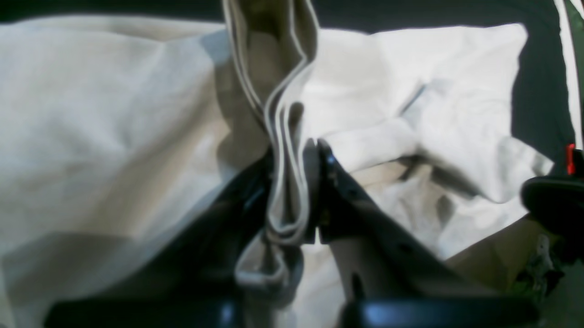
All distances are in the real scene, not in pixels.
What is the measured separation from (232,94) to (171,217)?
7.3 centimetres

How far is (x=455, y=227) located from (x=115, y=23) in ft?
1.005

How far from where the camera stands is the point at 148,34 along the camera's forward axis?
0.404ft

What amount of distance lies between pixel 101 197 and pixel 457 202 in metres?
0.284

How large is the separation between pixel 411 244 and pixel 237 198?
51mm

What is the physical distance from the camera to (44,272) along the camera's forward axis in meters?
0.108

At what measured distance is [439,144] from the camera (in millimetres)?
203

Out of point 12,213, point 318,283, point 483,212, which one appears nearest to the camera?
point 12,213

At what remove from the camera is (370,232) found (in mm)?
65

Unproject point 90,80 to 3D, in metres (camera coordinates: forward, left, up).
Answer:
(0.113, 0.095, 0.040)

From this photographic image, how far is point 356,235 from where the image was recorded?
7.3cm

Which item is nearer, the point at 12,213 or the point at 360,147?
the point at 12,213

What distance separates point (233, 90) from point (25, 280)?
0.423 ft

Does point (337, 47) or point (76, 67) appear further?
point (337, 47)

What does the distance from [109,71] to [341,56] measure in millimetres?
135

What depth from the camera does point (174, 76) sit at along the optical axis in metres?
0.124

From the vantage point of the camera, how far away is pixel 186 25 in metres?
0.129

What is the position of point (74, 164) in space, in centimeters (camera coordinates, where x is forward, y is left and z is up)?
(11.0, 10.0, 0.1)

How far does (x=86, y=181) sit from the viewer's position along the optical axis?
11.2cm

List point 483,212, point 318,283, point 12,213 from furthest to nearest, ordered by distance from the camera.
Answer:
point 483,212, point 318,283, point 12,213

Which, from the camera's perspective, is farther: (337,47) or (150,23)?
(337,47)

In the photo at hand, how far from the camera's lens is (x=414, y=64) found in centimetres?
20.8

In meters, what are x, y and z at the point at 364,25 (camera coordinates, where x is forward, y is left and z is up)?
(0.191, -0.052, 0.109)
